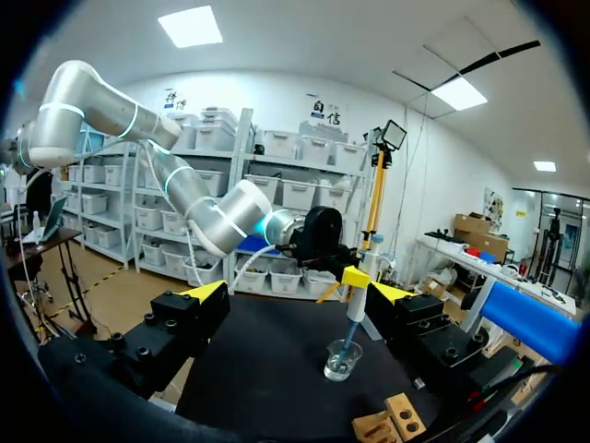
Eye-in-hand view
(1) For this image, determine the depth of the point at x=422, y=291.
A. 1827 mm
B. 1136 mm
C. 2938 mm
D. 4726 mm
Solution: A
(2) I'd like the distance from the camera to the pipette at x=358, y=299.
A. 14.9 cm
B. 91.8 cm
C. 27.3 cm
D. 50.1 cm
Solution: C
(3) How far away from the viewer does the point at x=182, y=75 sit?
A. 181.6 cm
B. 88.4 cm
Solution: A
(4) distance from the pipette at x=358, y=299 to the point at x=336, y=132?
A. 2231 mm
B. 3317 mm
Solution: A
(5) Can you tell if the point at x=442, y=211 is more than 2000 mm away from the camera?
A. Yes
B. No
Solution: A
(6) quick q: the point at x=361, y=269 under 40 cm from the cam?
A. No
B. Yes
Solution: B
